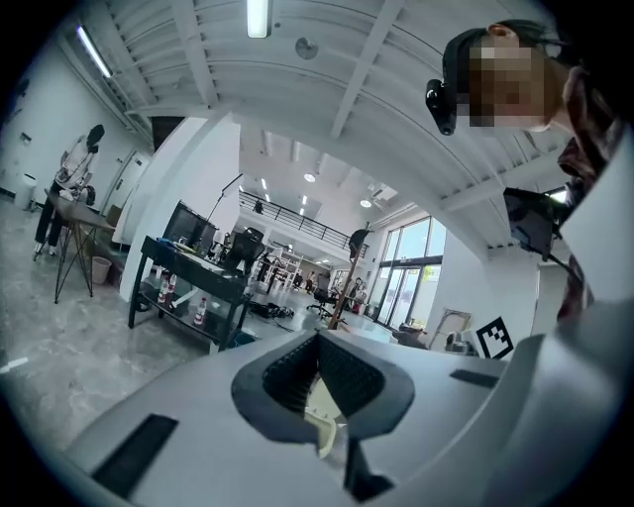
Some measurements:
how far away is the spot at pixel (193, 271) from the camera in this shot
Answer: Approx. 90.8 centimetres.
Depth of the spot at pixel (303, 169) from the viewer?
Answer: Approx. 569.3 centimetres.
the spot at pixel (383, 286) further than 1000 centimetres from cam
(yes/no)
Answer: No.
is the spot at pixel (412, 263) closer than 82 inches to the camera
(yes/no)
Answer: No.
